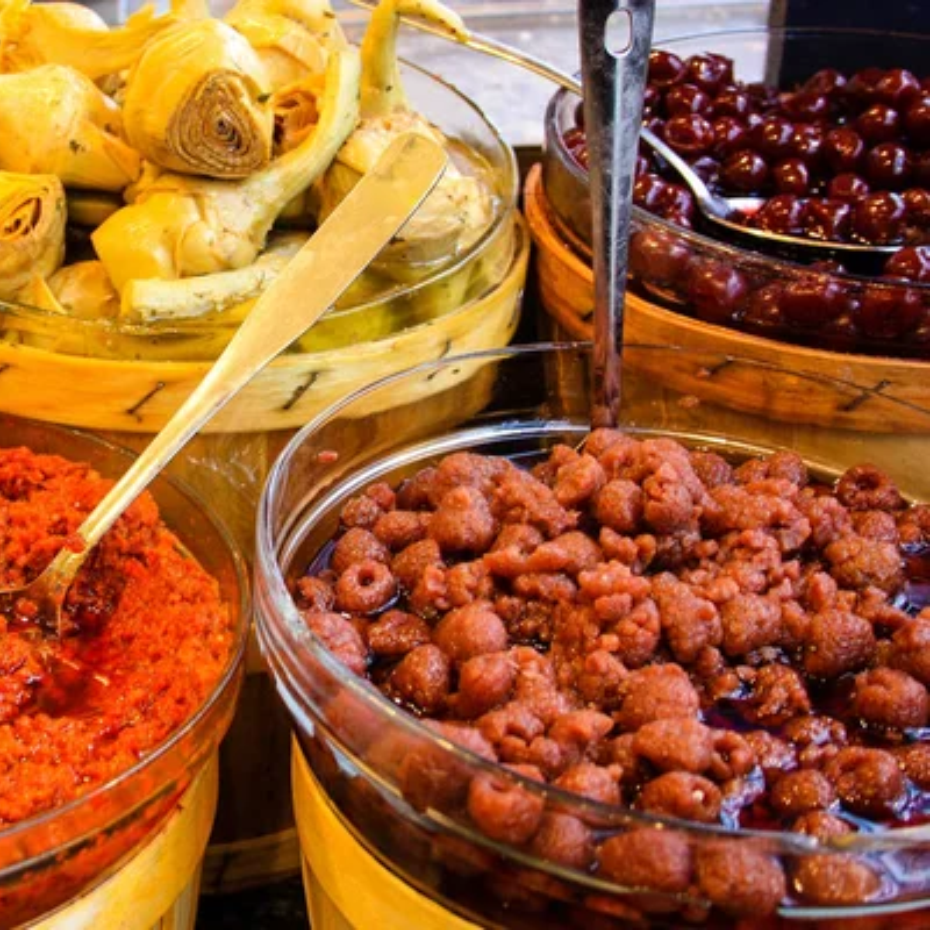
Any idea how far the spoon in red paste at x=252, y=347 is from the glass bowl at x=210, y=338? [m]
0.045 m.
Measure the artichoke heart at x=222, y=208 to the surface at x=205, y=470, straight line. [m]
0.089 m.
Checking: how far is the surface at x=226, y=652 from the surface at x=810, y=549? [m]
0.176 m.
